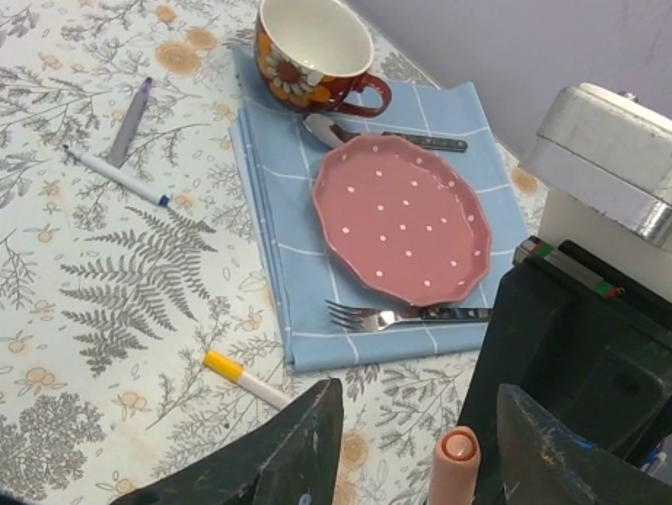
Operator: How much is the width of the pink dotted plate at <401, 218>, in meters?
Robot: about 0.193 m
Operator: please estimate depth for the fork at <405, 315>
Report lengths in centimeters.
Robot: about 53.9 cm
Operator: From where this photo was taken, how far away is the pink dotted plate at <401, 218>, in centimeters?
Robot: about 58.2 cm
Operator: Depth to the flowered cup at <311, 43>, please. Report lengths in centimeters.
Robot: about 57.1 cm
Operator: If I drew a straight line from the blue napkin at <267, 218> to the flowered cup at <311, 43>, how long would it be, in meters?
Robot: about 0.200 m
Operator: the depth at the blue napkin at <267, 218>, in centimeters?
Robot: about 50.7 cm
